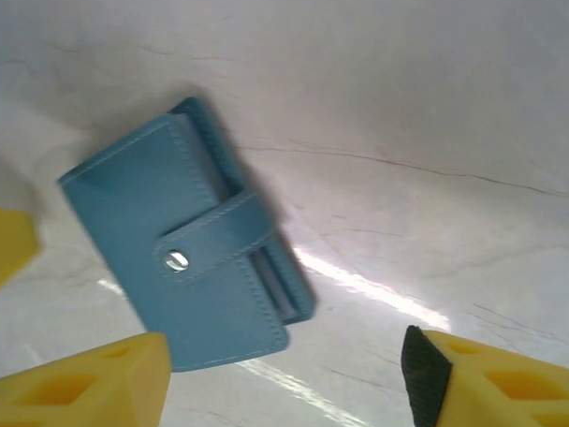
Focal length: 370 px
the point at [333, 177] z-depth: 14 centimeters
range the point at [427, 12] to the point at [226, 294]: 13 centimeters
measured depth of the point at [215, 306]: 16 centimeters
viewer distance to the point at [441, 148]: 13 centimeters
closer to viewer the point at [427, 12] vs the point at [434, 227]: the point at [427, 12]
